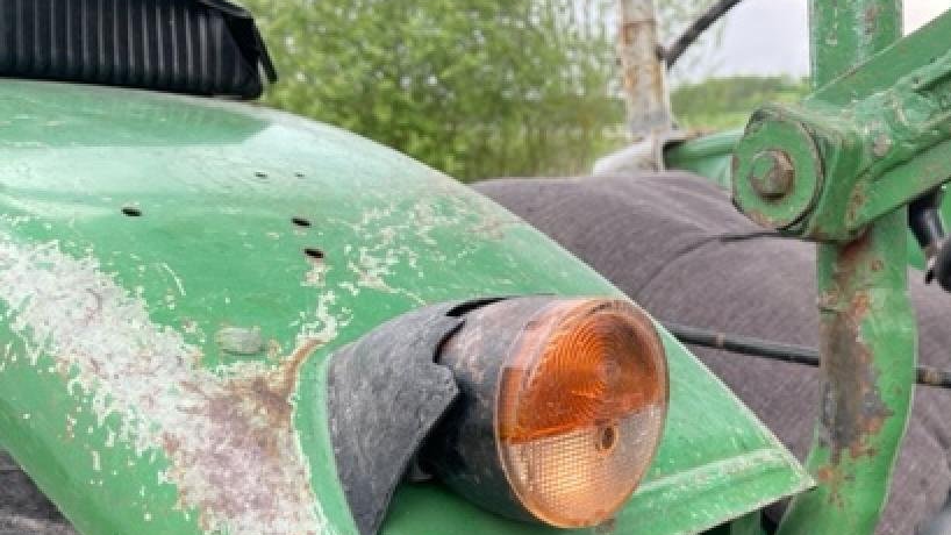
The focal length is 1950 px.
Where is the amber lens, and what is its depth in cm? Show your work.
Location: (583, 408)
Edges: (556, 525), (606, 298)
Apparent size = √((606 − 556)² + (525 − 298)²) = 232 px
True size ≈ 10.5 cm
Depth = focal length × true size ÷ apparent size = 1950 × 10.5 ÷ 232 = 88.3 cm
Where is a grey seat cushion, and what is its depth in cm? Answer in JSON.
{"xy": [779, 302], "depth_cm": 134.0}
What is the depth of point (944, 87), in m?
0.940
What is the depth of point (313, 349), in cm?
91.3
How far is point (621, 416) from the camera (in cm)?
89.5
